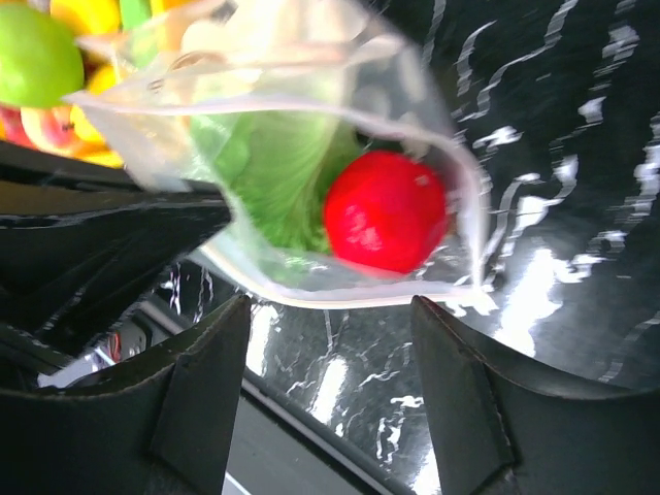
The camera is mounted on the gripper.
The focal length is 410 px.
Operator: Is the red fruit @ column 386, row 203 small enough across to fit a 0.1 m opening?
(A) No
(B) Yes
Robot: (B) Yes
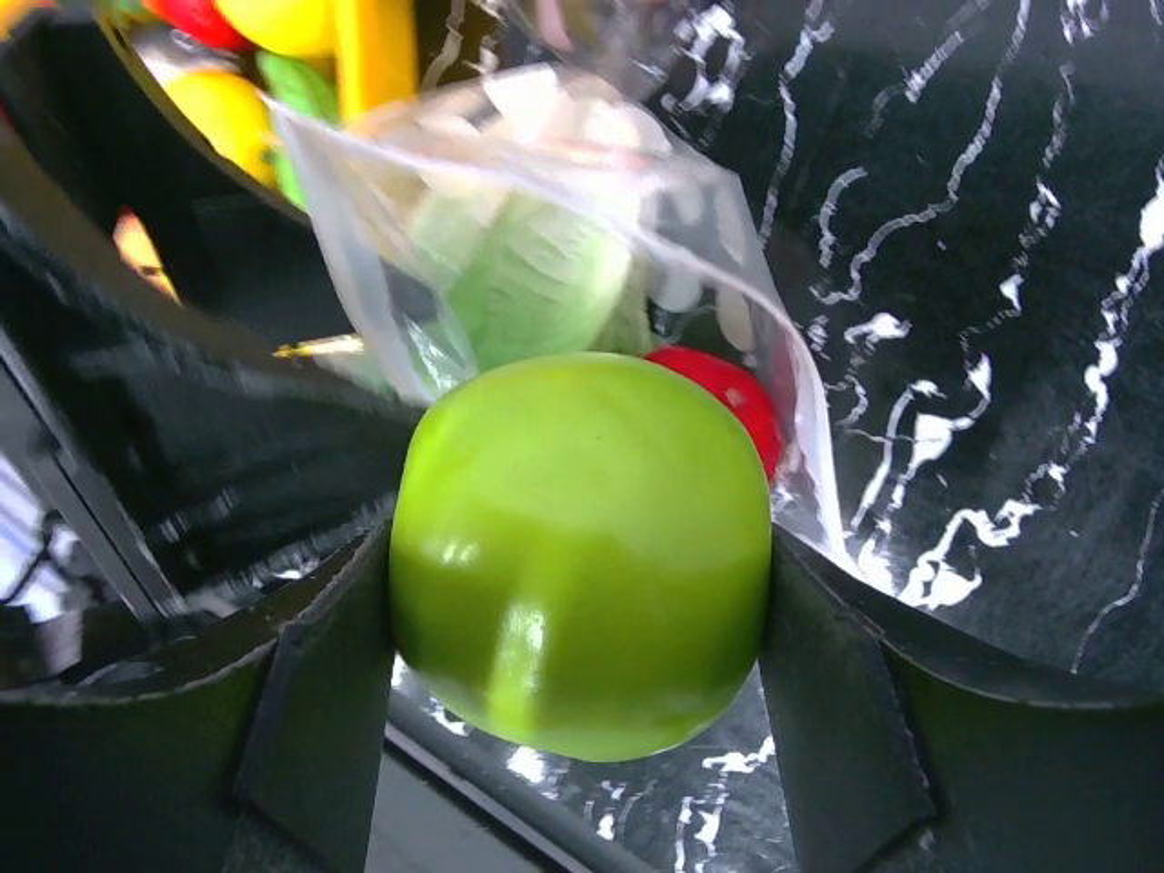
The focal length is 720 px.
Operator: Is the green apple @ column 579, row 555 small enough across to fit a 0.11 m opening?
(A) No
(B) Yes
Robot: (B) Yes
